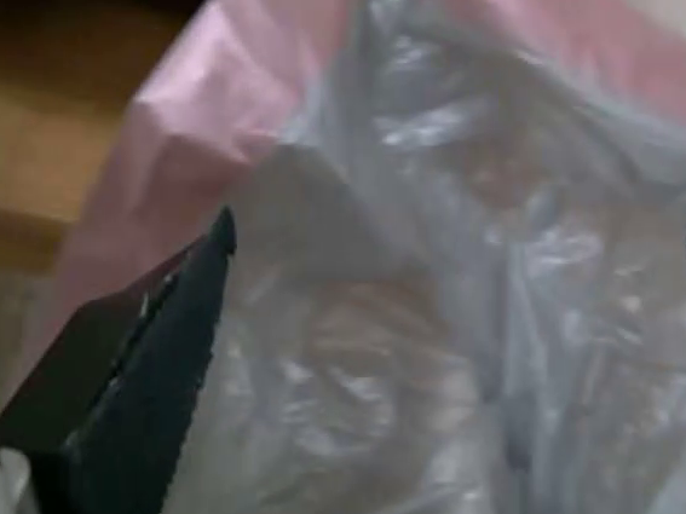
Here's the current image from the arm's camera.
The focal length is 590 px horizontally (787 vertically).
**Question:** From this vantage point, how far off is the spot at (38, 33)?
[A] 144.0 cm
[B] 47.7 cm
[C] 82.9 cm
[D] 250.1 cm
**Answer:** B

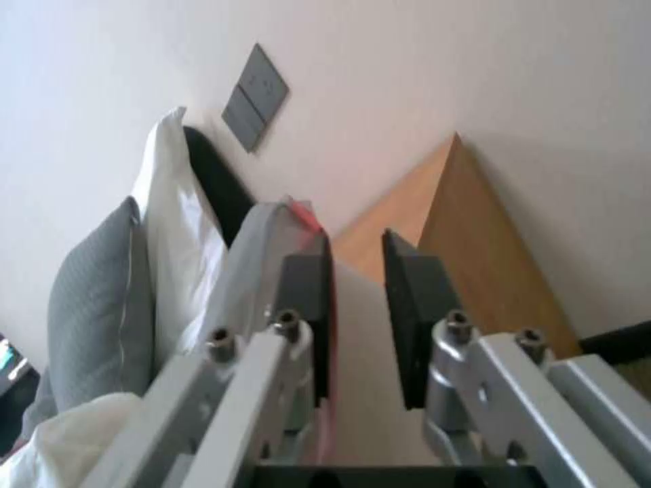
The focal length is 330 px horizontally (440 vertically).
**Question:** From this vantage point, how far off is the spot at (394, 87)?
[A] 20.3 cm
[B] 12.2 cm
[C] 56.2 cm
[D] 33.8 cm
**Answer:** C

